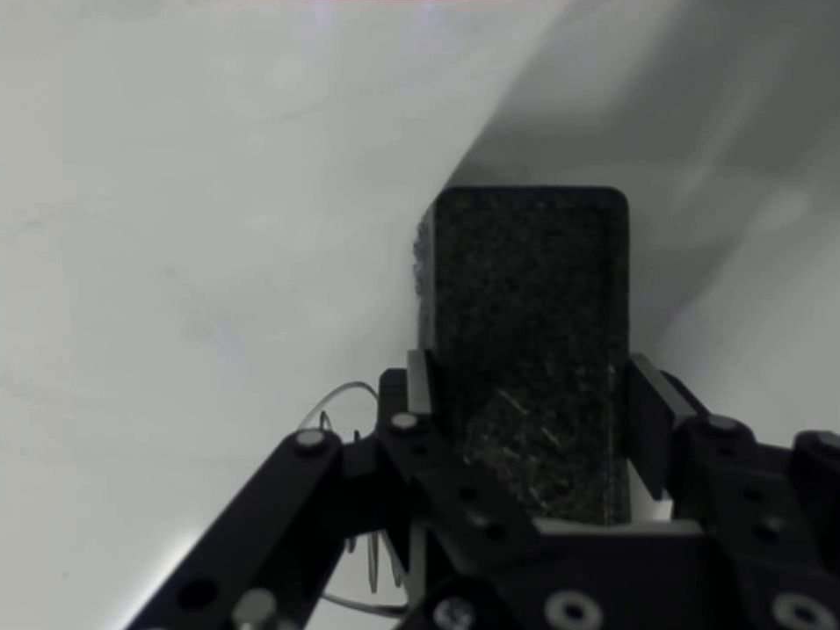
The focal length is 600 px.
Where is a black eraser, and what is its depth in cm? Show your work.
Position in the image: (532, 262)
Edge pixels: (431, 355), (626, 355)
Size in pixels = 626 - 431 = 195 px
Real size: about 5.0 cm
Depth = focal length * real size / size in pixels = 600 * 5.0 / 195 = 15.4 cm
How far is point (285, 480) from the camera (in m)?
0.106
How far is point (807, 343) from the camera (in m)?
0.198
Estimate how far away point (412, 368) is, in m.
0.151
